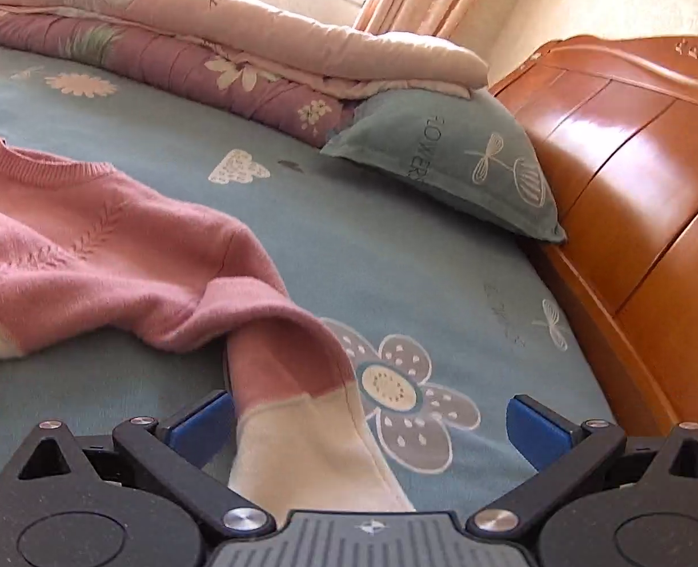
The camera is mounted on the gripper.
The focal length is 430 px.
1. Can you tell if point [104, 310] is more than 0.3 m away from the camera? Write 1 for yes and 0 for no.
0
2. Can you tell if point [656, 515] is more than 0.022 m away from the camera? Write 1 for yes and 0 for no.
1
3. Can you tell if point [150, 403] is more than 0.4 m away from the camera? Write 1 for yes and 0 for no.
0
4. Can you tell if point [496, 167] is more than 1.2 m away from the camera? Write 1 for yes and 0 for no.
0
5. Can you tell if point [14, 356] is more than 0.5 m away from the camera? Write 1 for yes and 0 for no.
0
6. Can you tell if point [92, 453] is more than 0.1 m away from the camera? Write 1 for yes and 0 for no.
0
